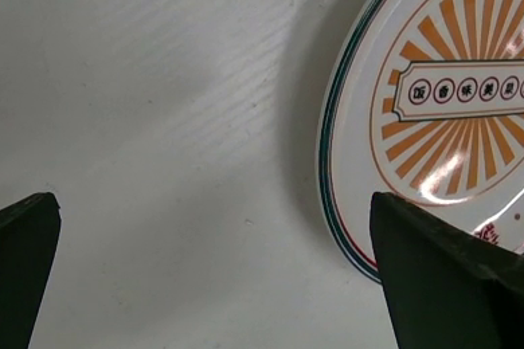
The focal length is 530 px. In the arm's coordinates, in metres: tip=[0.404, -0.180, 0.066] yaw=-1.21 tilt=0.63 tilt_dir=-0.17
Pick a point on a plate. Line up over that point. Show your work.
Plate: pixel (488, 79)
Spot straight below the gripper: (169, 150)
Error right in the image ≈ 0.143 m
Error up in the image ≈ 0.013 m
Image right, in the arm's axes = (cos(yaw), sin(yaw)) = (cos(-1.21), sin(-1.21)) = (0.353, -0.936)
Image up, in the arm's axes = (-sin(yaw), cos(yaw)) = (0.936, 0.353)
Move = error right * image right + error up * image up = 0.143 * (0.353, -0.936) + 0.013 * (0.936, 0.353) = (0.063, -0.129) m
New position = tip + move = (0.404, -0.180) + (0.063, -0.129) = (0.467, -0.309) m
Length of the move = sqrt(0.063^2 + (-0.129)^2) = 0.144 m
Lined up before the move (within 0.02 m)? 0.144 >= 0.02, so no
